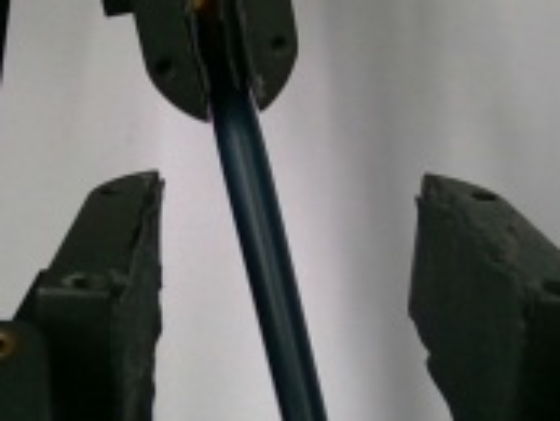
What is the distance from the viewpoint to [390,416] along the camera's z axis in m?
0.192

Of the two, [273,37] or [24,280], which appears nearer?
[273,37]

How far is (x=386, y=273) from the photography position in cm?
20.4

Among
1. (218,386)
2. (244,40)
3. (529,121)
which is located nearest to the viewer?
(244,40)

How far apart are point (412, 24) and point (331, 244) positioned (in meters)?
0.079

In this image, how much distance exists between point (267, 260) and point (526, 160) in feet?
0.426

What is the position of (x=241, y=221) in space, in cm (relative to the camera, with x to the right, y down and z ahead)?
(-0.6, 0.2, 11.2)

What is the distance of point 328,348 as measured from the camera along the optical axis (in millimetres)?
198

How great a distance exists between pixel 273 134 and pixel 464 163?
58mm

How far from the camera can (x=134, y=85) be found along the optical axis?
0.226 metres

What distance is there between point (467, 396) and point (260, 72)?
0.055 meters

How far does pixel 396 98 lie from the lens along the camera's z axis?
222 mm

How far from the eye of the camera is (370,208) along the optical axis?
21.1 cm

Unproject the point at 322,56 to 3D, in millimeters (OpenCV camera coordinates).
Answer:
(13, -50, 227)

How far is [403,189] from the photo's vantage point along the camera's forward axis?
0.212m

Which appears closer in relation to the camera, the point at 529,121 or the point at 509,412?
the point at 509,412

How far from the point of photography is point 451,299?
0.090 m

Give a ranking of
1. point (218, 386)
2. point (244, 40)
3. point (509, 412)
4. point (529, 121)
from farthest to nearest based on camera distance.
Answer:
point (529, 121)
point (218, 386)
point (244, 40)
point (509, 412)

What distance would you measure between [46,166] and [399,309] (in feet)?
0.379

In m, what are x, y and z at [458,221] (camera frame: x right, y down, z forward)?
(0.022, 0.001, 0.088)

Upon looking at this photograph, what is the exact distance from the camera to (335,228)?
0.685 ft

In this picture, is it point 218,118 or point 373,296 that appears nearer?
point 218,118

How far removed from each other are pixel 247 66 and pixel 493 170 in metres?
0.124
